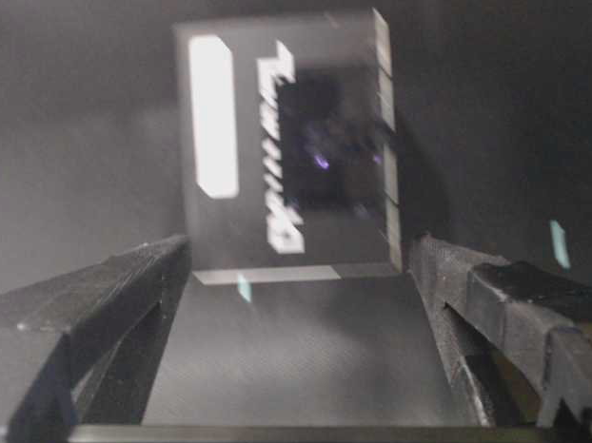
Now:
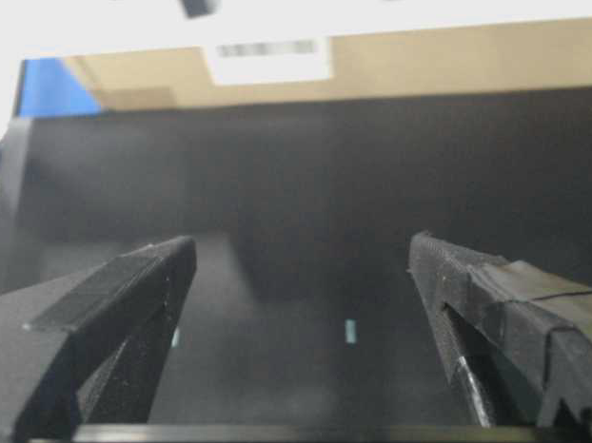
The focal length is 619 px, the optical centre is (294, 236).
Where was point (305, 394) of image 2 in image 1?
hidden
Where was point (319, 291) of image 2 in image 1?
[479, 168]
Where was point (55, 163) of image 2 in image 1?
out of view
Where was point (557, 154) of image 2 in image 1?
out of view
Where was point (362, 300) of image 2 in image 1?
[558, 177]
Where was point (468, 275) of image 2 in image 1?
on the gripper
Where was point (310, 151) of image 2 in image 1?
out of view
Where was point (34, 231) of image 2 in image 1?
out of view
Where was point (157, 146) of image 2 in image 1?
out of view
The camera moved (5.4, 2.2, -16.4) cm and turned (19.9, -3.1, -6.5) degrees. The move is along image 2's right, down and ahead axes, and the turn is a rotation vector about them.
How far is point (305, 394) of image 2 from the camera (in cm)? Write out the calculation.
Match in image 1: hidden, so can't triangulate
Estimated depth ~ 33.4 cm
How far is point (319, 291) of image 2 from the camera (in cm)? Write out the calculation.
Match in image 1: (479, 168)
Lens distortion: small
Without the rotation = (479, 168) rotated by (-19.9, 3.1, 6.5) degrees = (517, 411)
Parallax in x = 517 - 319 = 198 px
Pixels from centre = 517 - 294 = 223 px
Depth = (focal length * move right - pixels from centre * move ahead) / parallax = (619 * 5.4 - 223 * (-16.4)) / 198 = (3342.6 - (-3657.2)) / 198 = 6999.8 / 198 = 35.4 cm
